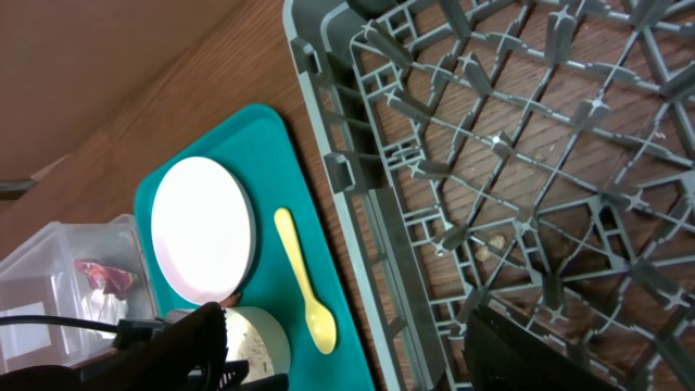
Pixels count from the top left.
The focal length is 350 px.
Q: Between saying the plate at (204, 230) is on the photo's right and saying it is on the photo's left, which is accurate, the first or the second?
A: the second
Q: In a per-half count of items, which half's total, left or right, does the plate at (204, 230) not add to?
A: right
